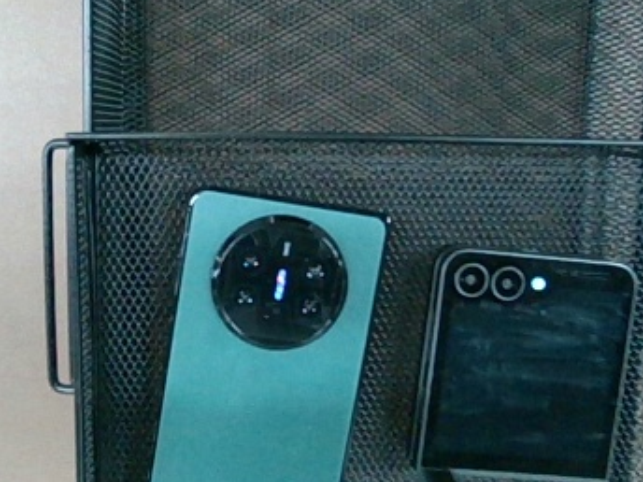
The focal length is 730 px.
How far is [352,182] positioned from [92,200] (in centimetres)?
9.2

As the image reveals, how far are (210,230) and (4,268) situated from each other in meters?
0.179

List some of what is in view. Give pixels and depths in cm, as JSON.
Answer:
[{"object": "dark green phone", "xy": [262, 408], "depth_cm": 25.9}, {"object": "small black flip phone", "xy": [526, 363], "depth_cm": 26.8}]

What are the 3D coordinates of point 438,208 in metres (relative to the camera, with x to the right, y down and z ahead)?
(0.043, -0.012, 0.273)

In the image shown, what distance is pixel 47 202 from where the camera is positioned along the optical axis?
265 millimetres

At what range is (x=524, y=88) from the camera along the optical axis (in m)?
0.393

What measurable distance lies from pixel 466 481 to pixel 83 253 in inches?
9.78

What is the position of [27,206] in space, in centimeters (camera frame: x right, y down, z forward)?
(-15.5, -1.8, 36.7)

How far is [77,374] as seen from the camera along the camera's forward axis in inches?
9.43

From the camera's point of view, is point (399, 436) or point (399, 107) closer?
point (399, 436)

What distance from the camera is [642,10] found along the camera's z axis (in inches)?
13.69

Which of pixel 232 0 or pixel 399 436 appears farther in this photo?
pixel 232 0

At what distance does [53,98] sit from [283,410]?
0.210m

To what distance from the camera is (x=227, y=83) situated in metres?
0.371

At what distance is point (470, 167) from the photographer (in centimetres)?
27.1

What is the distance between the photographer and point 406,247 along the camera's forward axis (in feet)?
0.898

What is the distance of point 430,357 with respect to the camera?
10.42 inches

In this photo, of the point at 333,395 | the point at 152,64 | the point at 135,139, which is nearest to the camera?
the point at 135,139
